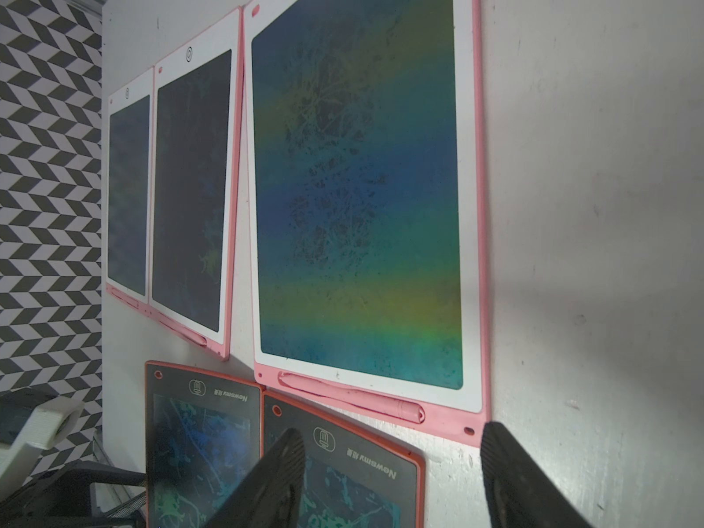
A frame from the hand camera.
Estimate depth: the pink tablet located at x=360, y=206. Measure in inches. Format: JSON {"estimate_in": 7.0}
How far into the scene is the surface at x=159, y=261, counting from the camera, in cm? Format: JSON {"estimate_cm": 35.2}
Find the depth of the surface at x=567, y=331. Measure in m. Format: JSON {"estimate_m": 0.115}
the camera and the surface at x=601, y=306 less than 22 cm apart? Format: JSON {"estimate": true}
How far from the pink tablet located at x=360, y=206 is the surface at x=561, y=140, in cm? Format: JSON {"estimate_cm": 10.1}
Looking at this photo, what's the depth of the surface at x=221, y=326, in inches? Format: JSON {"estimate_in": 10.7}
